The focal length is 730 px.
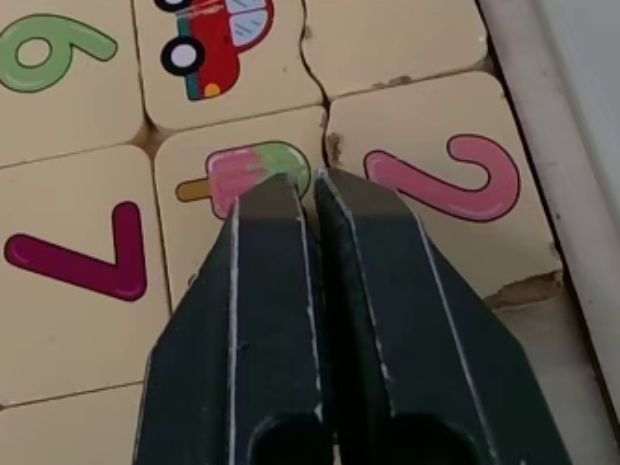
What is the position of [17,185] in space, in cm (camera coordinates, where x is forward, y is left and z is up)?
(10.9, 4.6, 0.7)

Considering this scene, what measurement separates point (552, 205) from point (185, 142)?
55 millimetres

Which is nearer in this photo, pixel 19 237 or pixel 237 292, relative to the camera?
pixel 237 292

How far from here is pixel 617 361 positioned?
0.102 m

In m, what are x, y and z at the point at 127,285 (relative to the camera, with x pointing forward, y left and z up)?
(0.104, 0.027, -0.008)

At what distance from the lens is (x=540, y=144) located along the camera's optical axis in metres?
0.111

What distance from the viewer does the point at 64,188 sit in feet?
0.357

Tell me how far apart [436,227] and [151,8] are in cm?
5.9

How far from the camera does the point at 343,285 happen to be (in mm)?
78

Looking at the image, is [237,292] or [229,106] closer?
[237,292]

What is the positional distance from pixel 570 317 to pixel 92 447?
68mm

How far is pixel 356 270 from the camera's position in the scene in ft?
0.253

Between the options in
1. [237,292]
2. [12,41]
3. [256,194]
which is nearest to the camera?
[237,292]

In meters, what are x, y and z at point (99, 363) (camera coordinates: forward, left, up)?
(0.102, 0.030, -0.018)

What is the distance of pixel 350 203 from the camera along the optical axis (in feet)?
0.307

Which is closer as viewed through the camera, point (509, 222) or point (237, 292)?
point (237, 292)

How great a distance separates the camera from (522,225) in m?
0.106

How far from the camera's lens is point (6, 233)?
107mm

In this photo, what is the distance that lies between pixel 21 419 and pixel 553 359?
7.3 cm

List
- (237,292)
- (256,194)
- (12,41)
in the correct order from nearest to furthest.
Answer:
(237,292) → (256,194) → (12,41)

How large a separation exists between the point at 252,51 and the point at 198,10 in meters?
0.012

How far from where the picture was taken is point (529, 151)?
11.1cm
